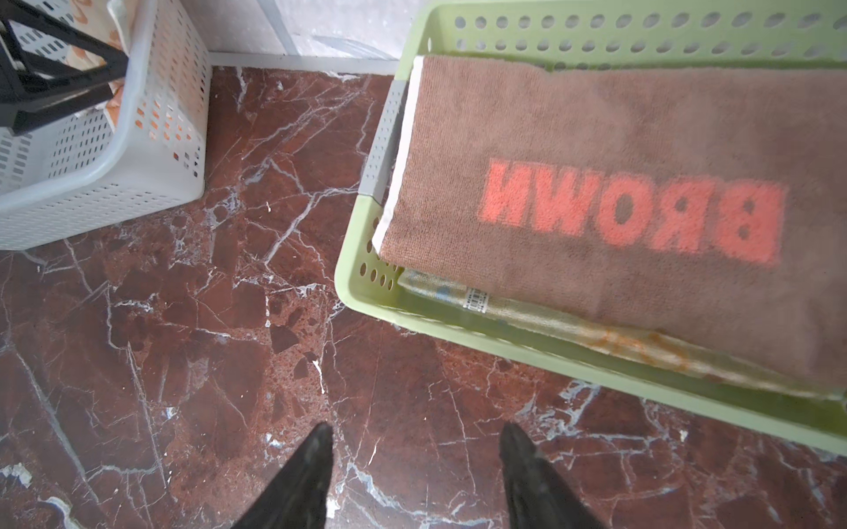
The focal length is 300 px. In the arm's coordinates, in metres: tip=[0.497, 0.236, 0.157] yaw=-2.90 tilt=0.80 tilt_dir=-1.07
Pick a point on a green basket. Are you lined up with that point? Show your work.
Green basket: at (604, 34)
Where the gripper would land, going straight down: (456, 395)
Gap right in the picture ≈ 0.115 m
Gap up in the picture ≈ 0.215 m
Picture right, in the arm's axes = (cos(yaw), sin(yaw)) = (cos(-2.90), sin(-2.90)) = (-0.971, -0.239)
Picture up, in the arm's axes = (-sin(yaw), cos(yaw)) = (0.239, -0.971)
Move = gap right × picture right + gap up × picture up = 0.115 × (-0.971, -0.239) + 0.215 × (0.239, -0.971) = (-0.060, -0.236) m
New position = tip + move = (0.497, 0.236) + (-0.060, -0.236) = (0.437, 0.000) m
Length of the move = √((-0.060)² + (-0.236)²) = 0.244 m
Lined up (within 0.02 m)? 0.244 ≥ 0.02, so no
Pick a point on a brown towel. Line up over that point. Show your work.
Brown towel: at (639, 199)
Where the gripper would land, going straight down: (456, 395)
Gap right in the picture ≈ 0.114 m
Gap up in the picture ≈ 0.104 m
Picture right, in the arm's axes = (cos(yaw), sin(yaw)) = (cos(-2.90), sin(-2.90)) = (-0.971, -0.239)
Picture up, in the arm's axes = (-sin(yaw), cos(yaw)) = (0.239, -0.971)
Move = gap right × picture right + gap up × picture up = 0.114 × (-0.971, -0.239) + 0.104 × (0.239, -0.971) = (-0.086, -0.128) m
New position = tip + move = (0.497, 0.236) + (-0.086, -0.128) = (0.411, 0.108) m
Length of the move = √((-0.086)² + (-0.128)²) = 0.154 m
Lined up to begin with (within 0.02 m)? 0.154 ≥ 0.02, so no
